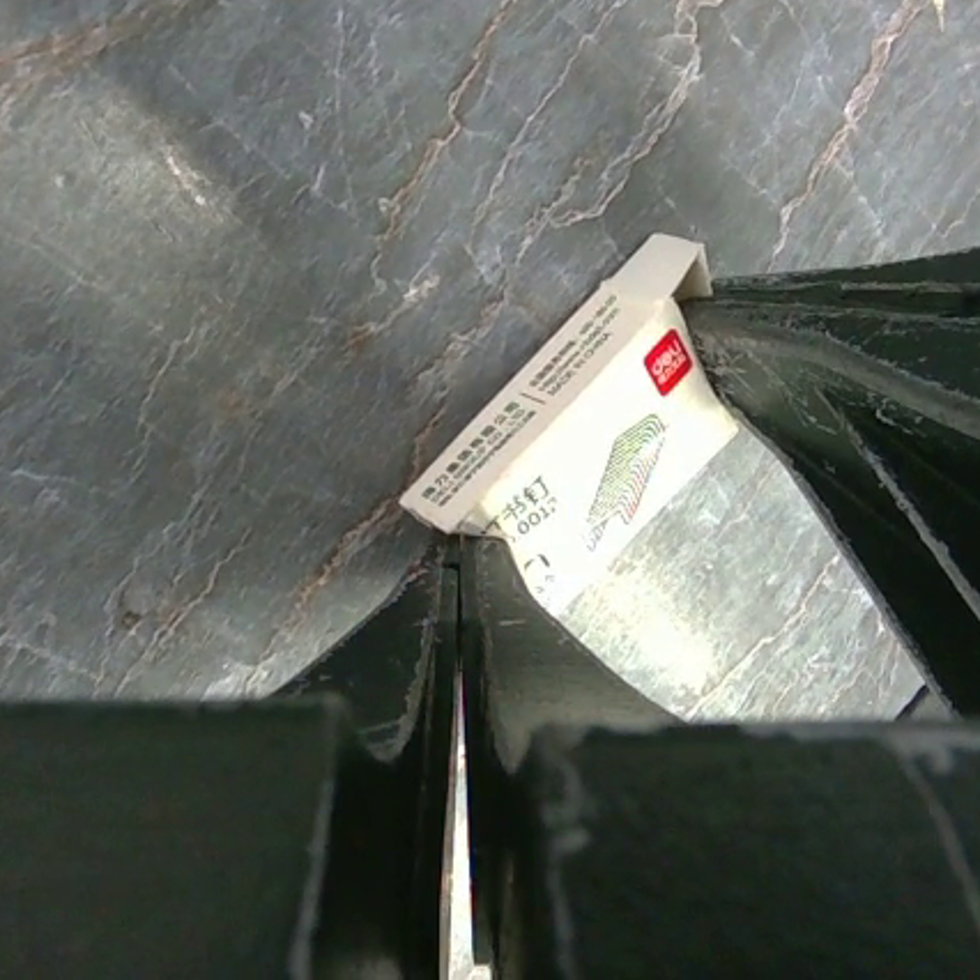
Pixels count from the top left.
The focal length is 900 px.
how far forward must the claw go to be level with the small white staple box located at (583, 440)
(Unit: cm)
0.9 centimeters

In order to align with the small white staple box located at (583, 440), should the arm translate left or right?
right

